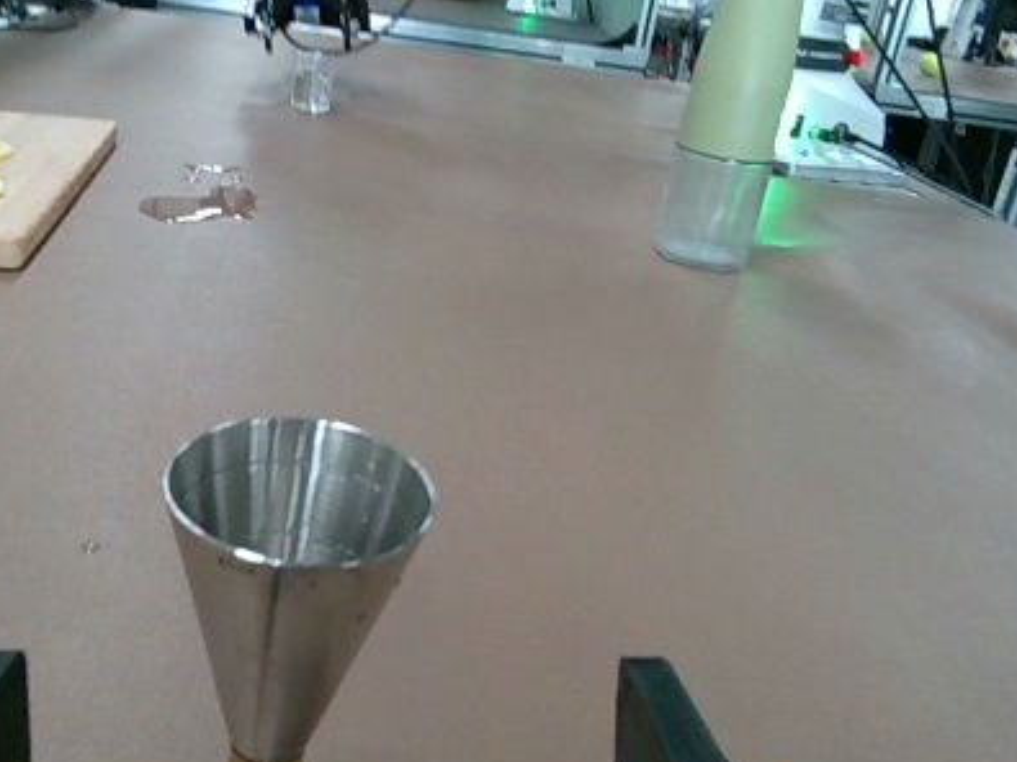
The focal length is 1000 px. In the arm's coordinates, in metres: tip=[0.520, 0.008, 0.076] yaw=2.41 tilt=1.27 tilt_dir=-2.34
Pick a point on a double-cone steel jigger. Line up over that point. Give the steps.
Double-cone steel jigger: at (294, 634)
Spot straight below the gripper: (327, 674)
Error right in the image ≈ -0.006 m
Error up in the image ≈ 0.000 m
Image right, in the arm's axes = (cos(yaw), sin(yaw)) = (cos(2.41), sin(2.41)) = (-0.744, 0.668)
Image up, in the arm's axes = (-sin(yaw), cos(yaw)) = (-0.668, -0.744)
Move = error right × image right + error up × image up = -0.006 × (-0.744, 0.668) + 0.000 × (-0.668, -0.744) = (0.004, -0.004) m
Goal = tip + move = (0.520, 0.008) + (0.004, -0.004) = (0.524, 0.004) m
Distance to move = √(0.004² + (-0.004)²) = 0.006 m
Lined up already (within 0.02 m)? 0.006 < 0.02, so yes
